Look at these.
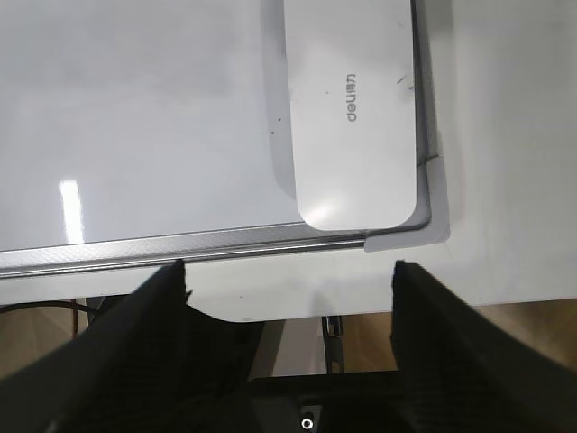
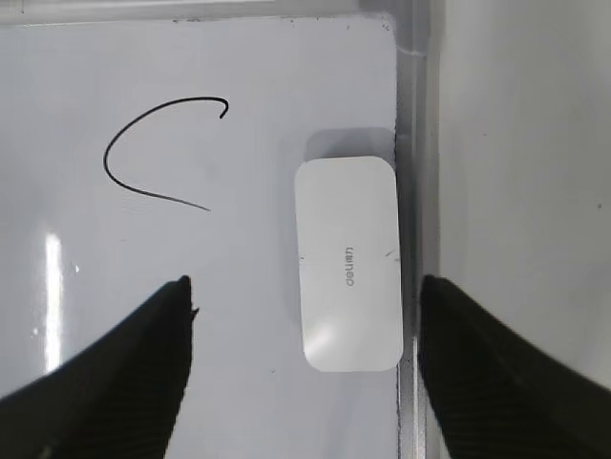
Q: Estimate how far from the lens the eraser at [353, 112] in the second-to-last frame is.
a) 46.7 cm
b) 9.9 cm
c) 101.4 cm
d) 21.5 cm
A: d
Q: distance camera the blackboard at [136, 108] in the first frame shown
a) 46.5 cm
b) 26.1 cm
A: b
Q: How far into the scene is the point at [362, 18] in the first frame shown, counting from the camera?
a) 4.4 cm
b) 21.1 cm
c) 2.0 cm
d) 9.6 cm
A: b
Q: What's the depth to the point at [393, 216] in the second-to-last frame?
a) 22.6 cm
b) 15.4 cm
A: a
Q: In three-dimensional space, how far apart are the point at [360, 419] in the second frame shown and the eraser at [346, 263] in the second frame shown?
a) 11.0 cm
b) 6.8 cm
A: a
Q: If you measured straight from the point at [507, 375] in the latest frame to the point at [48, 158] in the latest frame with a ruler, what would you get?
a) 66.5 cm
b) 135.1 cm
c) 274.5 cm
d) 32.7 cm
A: d
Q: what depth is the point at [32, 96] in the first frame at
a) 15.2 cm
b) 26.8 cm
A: b
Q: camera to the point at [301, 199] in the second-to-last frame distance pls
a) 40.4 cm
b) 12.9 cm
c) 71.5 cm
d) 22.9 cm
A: d
